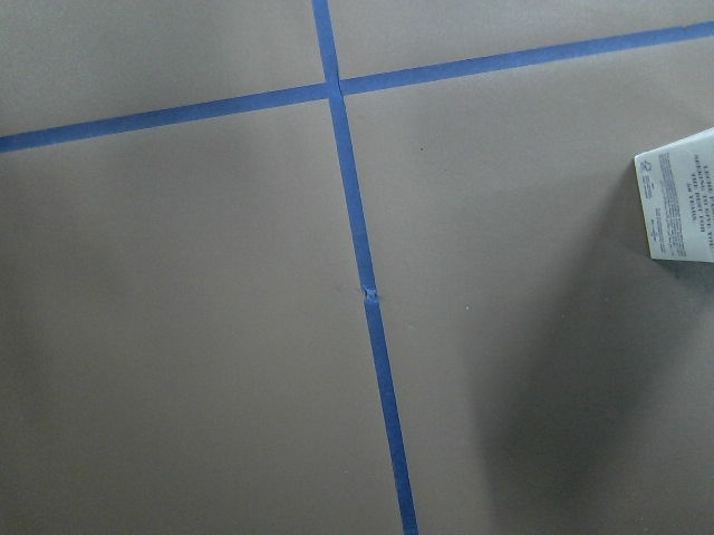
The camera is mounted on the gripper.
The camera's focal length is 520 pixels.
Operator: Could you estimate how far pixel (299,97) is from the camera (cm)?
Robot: 32.9cm
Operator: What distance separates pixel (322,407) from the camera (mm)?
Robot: 342mm
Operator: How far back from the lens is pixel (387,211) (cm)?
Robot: 33.6cm
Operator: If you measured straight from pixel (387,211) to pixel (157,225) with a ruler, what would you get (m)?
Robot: 0.147m
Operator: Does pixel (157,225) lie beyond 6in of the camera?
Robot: yep
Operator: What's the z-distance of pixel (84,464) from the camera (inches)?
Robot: 13.3in
